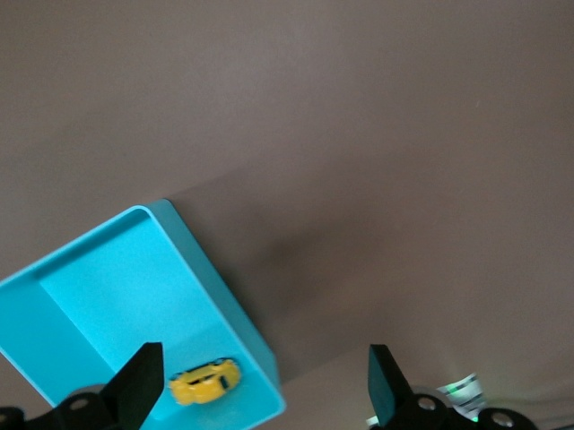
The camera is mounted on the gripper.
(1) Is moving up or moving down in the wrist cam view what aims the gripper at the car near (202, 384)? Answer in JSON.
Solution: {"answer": "down"}
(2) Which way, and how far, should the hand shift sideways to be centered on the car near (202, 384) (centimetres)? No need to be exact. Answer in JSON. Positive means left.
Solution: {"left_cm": 12}
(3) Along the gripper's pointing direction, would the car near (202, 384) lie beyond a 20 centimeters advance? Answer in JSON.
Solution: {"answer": true}
